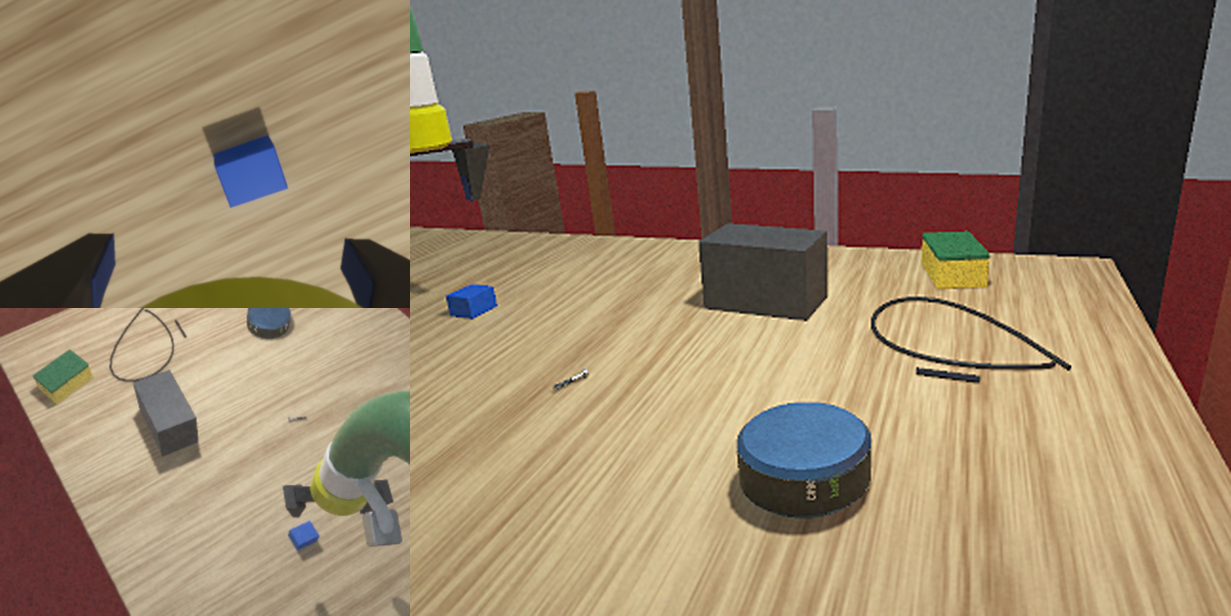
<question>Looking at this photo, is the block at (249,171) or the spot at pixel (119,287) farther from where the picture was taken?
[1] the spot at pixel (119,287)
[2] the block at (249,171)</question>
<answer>[1]</answer>
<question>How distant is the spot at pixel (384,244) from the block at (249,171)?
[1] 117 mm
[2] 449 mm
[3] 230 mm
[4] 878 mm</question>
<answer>[1]</answer>
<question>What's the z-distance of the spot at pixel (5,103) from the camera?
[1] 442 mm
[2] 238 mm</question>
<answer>[2]</answer>
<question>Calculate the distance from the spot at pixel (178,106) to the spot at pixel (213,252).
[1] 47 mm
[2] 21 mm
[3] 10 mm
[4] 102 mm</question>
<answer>[4]</answer>
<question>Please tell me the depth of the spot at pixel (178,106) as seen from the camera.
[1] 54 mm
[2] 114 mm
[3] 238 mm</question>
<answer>[3]</answer>
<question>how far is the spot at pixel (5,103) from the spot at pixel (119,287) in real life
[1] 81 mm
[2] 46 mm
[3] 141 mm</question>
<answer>[3]</answer>
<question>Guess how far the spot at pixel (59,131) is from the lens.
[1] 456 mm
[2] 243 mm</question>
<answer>[2]</answer>
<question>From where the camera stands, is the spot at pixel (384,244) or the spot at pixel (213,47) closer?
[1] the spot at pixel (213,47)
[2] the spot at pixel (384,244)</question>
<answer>[1]</answer>
